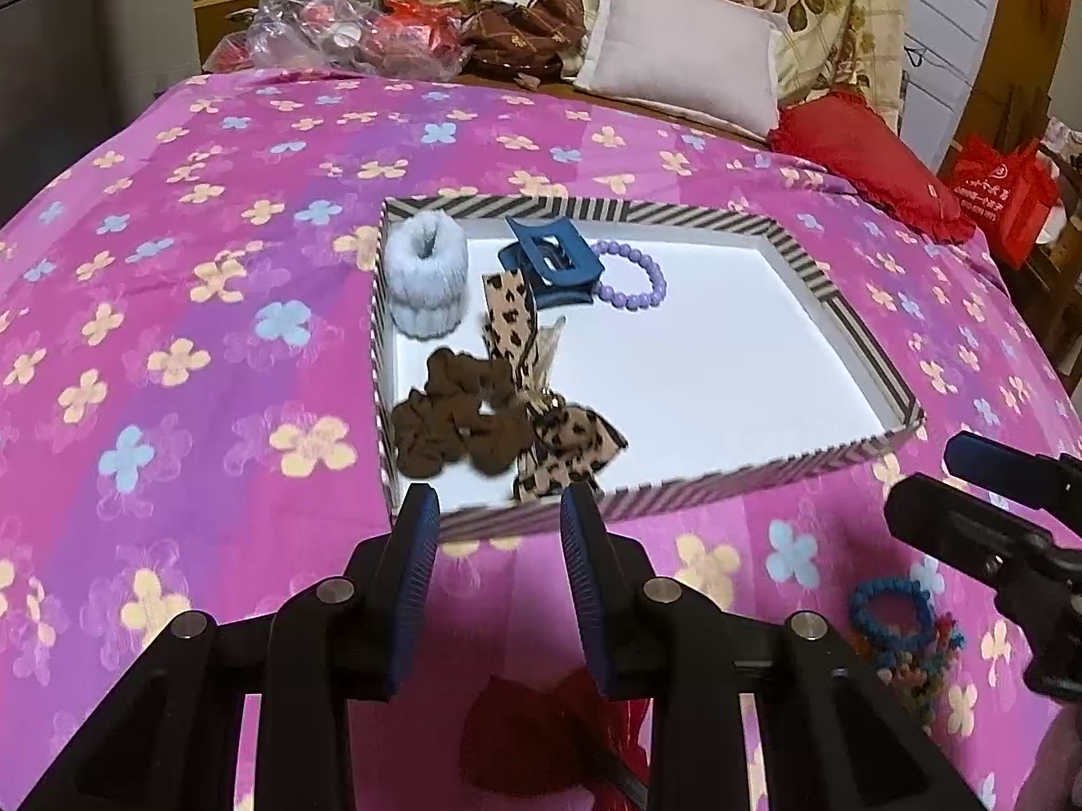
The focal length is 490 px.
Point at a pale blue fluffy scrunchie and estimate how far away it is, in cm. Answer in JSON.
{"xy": [422, 282], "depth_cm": 24.6}
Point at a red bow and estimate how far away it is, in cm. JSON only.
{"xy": [541, 737], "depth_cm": 14.6}
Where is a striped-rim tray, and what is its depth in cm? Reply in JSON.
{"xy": [782, 347], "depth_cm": 31.5}
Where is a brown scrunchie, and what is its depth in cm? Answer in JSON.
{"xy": [457, 423], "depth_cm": 20.2}
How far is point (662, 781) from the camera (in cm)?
4.0
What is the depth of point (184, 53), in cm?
99.6
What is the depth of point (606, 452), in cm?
17.3
